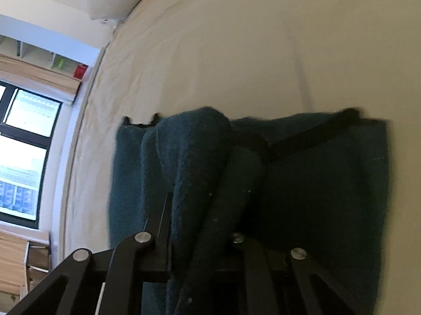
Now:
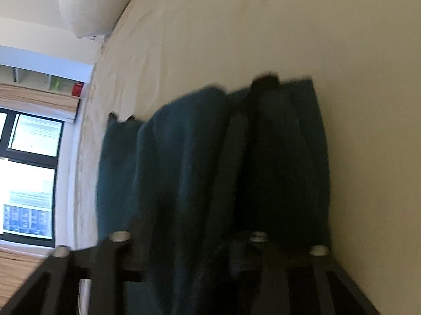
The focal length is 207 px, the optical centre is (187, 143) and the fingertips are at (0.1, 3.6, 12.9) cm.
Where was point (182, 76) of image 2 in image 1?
[226, 77]
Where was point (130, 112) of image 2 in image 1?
[152, 105]
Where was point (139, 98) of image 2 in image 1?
[167, 90]
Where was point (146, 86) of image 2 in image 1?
[178, 78]
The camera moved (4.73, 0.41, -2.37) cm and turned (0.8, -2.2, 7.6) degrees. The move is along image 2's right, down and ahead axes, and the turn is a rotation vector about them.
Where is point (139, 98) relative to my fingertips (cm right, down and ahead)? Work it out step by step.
In image 1: (167, 90)
Lens distortion: small
Corrected for the turn = (167, 90) rotated by (-0.8, 2.2, -7.6) degrees = (168, 96)
Parallax in x = 168 - 139 = 29 px
Pixels from centre = 168 - 187 = -19 px
Depth = (focal length * move right - pixels from centre * move ahead) / parallax = (207 * 4.73 - (-19) * (-2.37)) / 29 = (979.11 - 45.03) / 29 = 934.08 / 29 = 32.2 cm
Right of the camera: about -7.7 cm
Down from the camera: about -7.3 cm
Offset = (right, down, depth) - fingertips = (-7.7, -7.3, 32.2) - (0.1, 3.6, 12.9) = (-7.8, -10.9, 19.3) cm
Would closing now pinch that exact spot? no
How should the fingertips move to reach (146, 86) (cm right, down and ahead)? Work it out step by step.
In image 1: (178, 78)
Lens distortion: small
Corrected for the turn = (178, 78) rotated by (-0.8, 2.2, -7.6) degrees = (178, 82)
Parallax in x = 178 - 146 = 32 px
Pixels from centre = 178 - 187 = -9 px
Depth = (focal length * move right - pixels from centre * move ahead) / parallax = (207 * 4.73 - (-9) * (-2.37)) / 32 = (979.11 - 21.33) / 32 = 957.78 / 32 = 29.9 cm
Right of the camera: about -6.1 cm
Down from the camera: about -8.5 cm
Offset = (right, down, depth) - fingertips = (-6.1, -8.5, 29.9) - (0.1, 3.6, 12.9) = (-6.2, -12.1, 17.0) cm
Would closing now pinch that exact spot? no
